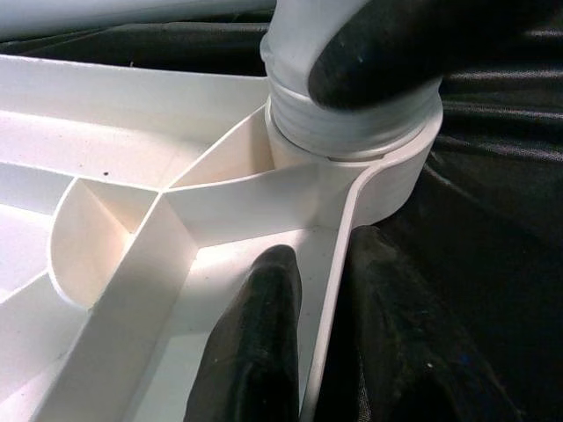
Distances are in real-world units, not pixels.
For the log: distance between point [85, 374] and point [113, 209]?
Best guess: 2.4 in.
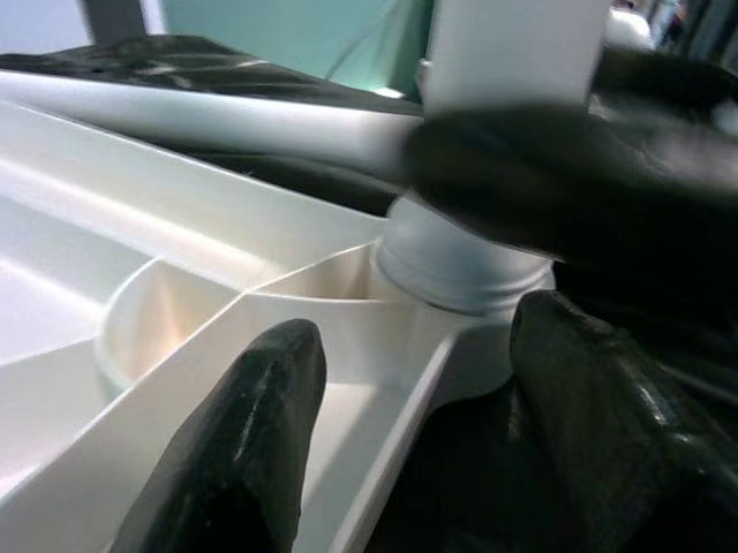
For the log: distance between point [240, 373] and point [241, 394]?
Best guess: 0.2 in.
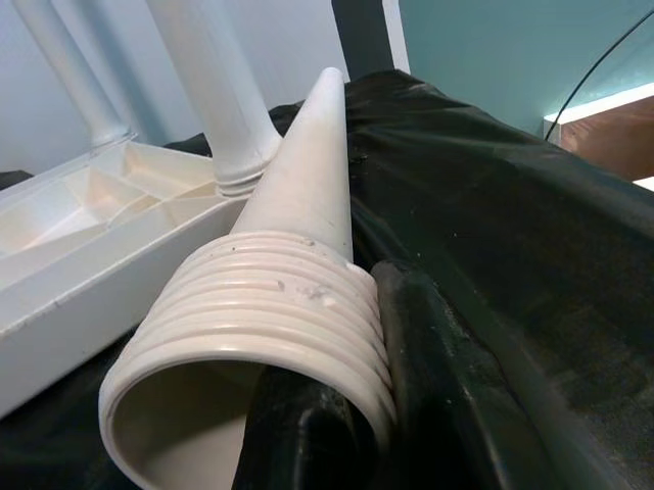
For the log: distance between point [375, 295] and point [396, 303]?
Best guess: 0.3 in.
